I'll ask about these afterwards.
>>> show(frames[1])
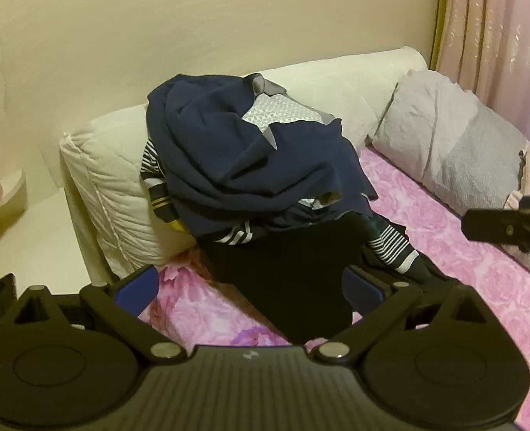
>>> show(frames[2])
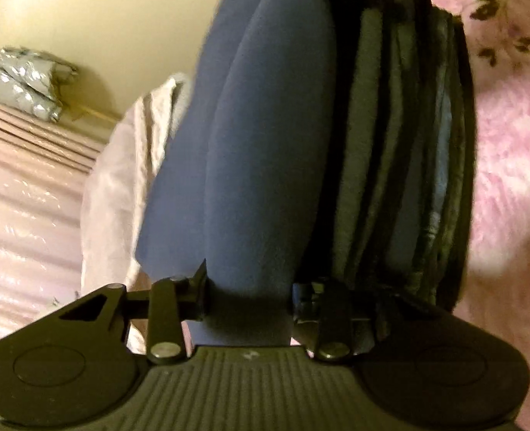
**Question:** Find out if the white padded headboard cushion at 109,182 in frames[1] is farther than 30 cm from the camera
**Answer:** Yes.

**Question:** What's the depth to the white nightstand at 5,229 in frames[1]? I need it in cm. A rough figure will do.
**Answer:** Looks like 35 cm.

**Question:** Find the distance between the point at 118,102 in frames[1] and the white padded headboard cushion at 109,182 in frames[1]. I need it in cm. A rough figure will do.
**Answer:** I'd say 14 cm.

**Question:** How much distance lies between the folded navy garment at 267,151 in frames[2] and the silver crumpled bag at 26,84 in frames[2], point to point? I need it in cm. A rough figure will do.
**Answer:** Approximately 192 cm.

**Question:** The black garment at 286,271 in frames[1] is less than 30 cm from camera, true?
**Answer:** No.

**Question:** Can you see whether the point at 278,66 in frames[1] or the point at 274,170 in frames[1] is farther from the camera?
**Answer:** I think the point at 278,66 in frames[1].

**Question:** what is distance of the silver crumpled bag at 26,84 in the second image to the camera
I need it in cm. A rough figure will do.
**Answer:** The depth is 116 cm.

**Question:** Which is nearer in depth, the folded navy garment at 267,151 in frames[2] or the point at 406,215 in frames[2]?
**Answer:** the folded navy garment at 267,151 in frames[2]

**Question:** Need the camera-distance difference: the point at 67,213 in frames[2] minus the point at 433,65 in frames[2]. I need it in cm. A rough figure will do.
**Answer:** The point at 67,213 in frames[2] is 124 cm farther back.

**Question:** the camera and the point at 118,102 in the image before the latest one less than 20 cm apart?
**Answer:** No.

